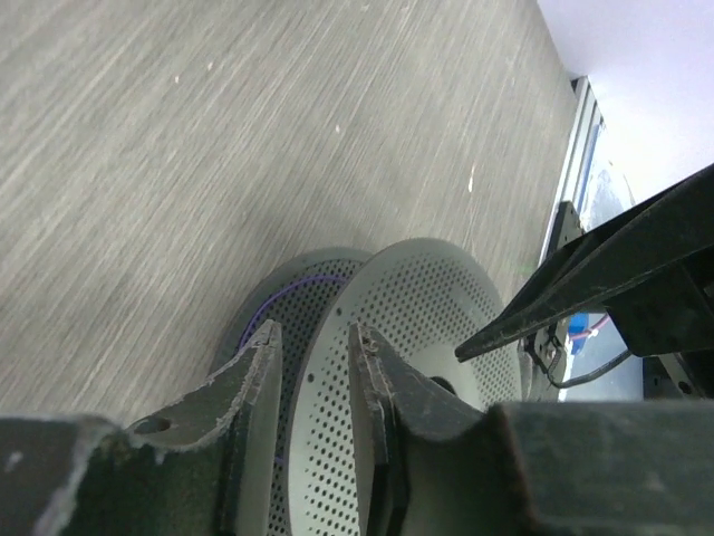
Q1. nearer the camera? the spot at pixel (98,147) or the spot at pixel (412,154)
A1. the spot at pixel (98,147)

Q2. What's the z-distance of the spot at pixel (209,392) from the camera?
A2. about 87 mm

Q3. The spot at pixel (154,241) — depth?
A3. about 211 mm

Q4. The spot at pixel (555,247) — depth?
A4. about 537 mm

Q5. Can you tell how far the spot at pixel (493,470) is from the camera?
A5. about 38 mm

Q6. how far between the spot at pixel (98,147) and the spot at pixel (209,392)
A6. about 154 mm

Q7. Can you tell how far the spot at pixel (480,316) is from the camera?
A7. about 289 mm

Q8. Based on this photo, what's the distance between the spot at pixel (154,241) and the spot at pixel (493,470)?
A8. about 202 mm

